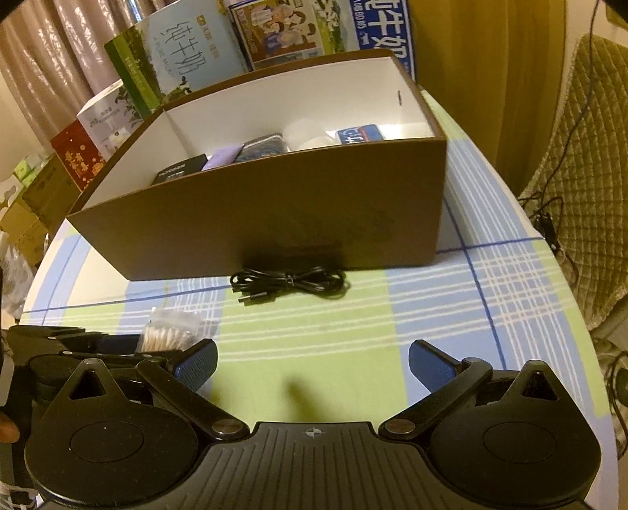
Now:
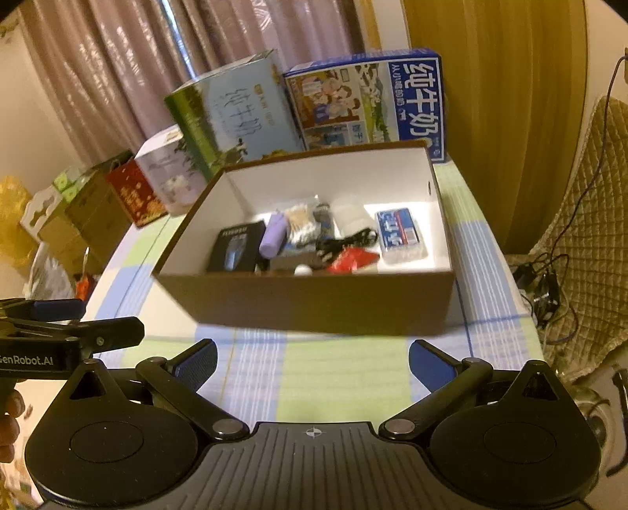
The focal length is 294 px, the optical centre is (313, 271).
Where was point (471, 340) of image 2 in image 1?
[475, 266]
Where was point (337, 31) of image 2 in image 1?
out of view
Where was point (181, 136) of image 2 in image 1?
[121, 84]
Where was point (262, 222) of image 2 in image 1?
[203, 155]
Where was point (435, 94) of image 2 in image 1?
[400, 16]
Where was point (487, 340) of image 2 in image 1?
[495, 266]
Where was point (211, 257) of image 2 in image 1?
hidden
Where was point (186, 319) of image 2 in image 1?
[118, 278]
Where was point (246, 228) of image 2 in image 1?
[185, 164]
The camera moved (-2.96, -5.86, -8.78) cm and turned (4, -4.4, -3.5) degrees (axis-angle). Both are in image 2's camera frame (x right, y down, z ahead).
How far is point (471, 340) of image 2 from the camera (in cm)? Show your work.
In image 1: (475, 266)
Lens distortion: too large to triangulate
Estimated depth ≈ 29.9 cm
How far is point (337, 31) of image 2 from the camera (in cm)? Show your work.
In image 1: out of view, so can't triangulate
Estimated depth ≈ 98.6 cm
